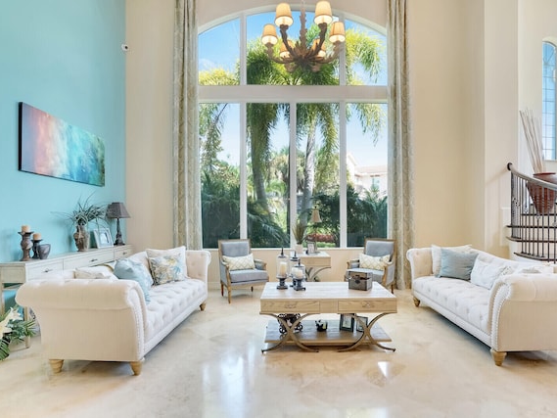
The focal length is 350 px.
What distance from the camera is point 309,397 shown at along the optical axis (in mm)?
2561

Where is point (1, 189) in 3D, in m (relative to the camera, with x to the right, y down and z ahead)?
(-2.82, -0.20, 3.71)

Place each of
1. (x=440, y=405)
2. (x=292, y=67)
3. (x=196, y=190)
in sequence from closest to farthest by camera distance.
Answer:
1. (x=440, y=405)
2. (x=292, y=67)
3. (x=196, y=190)

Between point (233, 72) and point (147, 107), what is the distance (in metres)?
1.66

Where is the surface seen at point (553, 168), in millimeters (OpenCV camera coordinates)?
(5128, -748, 6395)

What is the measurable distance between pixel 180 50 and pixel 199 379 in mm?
5368

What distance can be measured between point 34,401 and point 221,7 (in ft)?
20.8

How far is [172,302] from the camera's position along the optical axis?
12.2 feet

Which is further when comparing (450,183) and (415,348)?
(450,183)

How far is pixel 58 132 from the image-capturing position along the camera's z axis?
4.57 metres

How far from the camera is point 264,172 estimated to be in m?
6.52

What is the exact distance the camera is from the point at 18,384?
2.88 metres

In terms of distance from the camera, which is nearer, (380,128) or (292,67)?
(292,67)

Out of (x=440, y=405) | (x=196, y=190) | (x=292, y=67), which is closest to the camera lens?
(x=440, y=405)

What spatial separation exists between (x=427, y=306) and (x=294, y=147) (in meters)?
3.46

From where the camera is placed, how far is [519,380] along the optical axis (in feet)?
9.06

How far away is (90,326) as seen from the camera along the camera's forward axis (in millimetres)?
2999

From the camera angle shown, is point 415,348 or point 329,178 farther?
point 329,178

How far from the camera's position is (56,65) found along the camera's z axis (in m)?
4.56

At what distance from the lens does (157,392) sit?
2705 millimetres

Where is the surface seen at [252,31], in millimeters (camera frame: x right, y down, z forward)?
(-481, -3267, 6539)

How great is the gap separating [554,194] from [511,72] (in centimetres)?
212

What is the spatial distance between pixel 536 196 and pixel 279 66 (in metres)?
4.72
